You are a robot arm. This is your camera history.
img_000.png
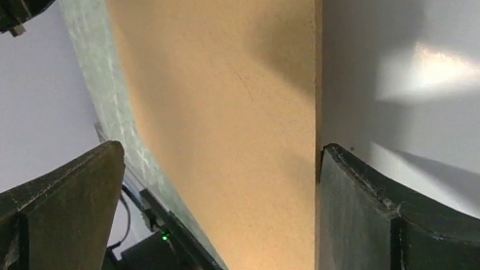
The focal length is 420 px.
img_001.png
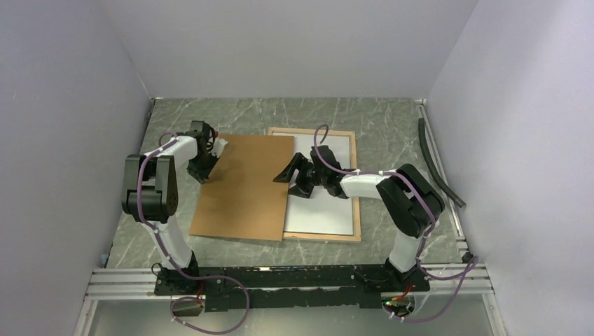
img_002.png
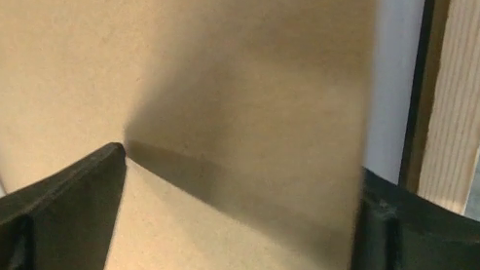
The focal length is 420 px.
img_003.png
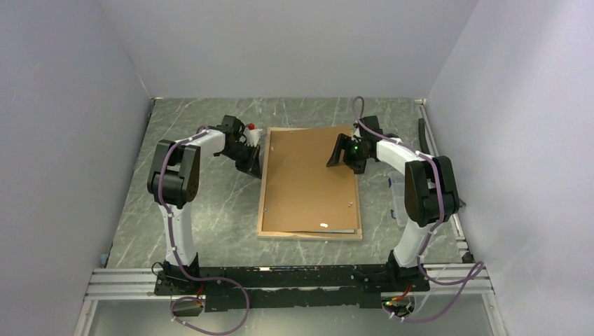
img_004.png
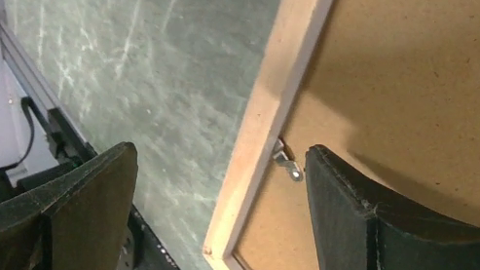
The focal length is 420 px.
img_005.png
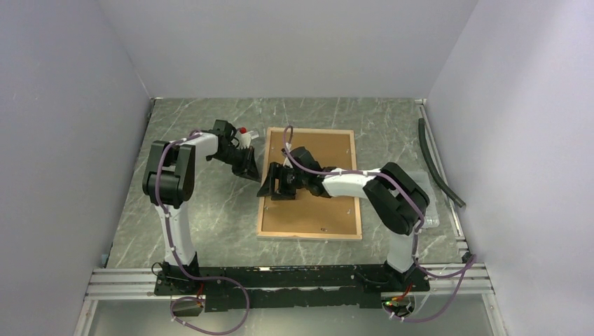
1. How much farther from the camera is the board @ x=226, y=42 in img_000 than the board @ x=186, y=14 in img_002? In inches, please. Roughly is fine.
3 inches
